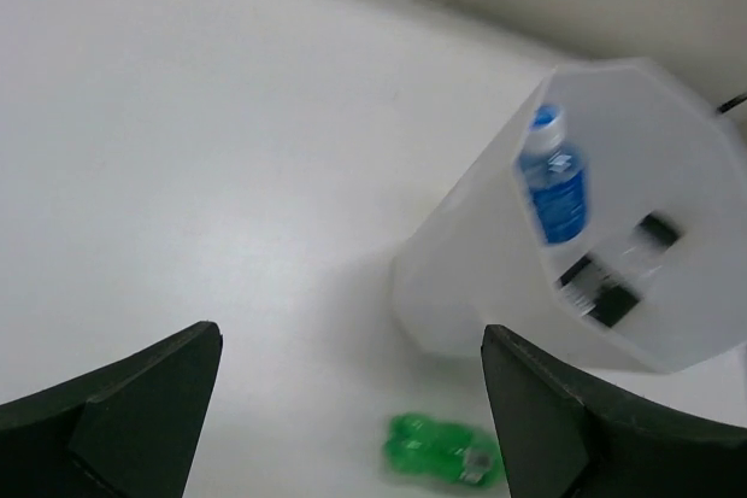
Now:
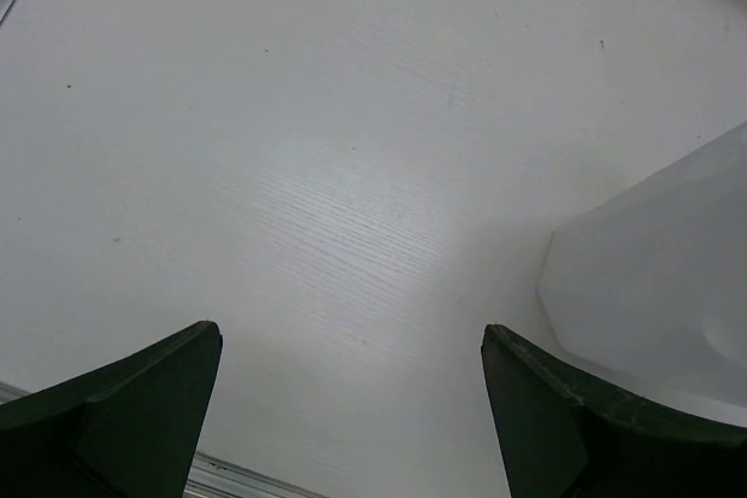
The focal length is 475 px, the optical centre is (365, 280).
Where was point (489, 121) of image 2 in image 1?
[316, 181]
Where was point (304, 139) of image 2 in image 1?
[156, 236]
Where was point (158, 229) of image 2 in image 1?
[36, 351]
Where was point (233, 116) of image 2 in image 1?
[85, 232]
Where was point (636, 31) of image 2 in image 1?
[420, 81]
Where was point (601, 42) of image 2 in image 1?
[394, 96]
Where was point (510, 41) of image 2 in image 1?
[318, 112]
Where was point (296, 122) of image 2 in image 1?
[146, 223]
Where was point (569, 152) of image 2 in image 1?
[390, 190]
